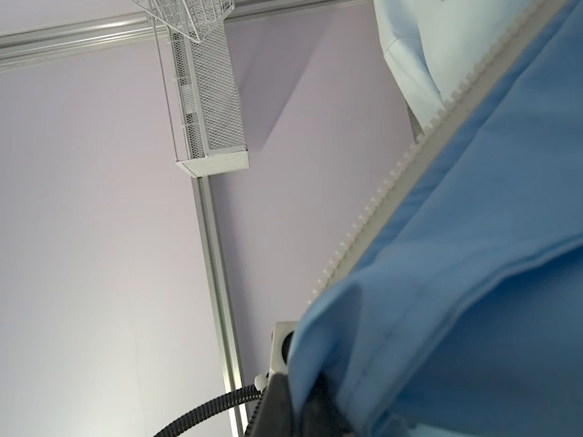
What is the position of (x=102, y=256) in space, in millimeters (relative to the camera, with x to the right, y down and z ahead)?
(-336, 60, 643)

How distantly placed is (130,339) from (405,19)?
62.8 cm

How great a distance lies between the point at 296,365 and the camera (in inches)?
3.40

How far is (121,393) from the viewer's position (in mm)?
644

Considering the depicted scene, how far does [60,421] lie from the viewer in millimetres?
642

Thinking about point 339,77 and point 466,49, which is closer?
point 466,49

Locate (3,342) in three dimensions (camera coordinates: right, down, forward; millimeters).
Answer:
(-501, 199, 641)

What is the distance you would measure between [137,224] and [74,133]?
0.20 m

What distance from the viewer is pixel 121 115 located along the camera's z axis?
0.64 m

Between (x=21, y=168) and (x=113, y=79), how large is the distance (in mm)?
222

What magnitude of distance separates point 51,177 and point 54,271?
15.6 cm

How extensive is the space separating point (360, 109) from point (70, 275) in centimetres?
59.4

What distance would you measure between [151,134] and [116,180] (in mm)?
100

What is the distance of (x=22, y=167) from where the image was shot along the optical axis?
640mm

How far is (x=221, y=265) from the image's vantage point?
0.62 meters

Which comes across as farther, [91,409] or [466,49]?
[91,409]

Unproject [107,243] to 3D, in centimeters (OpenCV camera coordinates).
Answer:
(-32.8, 3.9, 64.3)

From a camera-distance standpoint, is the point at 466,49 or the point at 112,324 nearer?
the point at 466,49

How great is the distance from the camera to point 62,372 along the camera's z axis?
642mm

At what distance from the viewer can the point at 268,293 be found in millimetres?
647

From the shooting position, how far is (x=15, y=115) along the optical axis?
2.096 feet
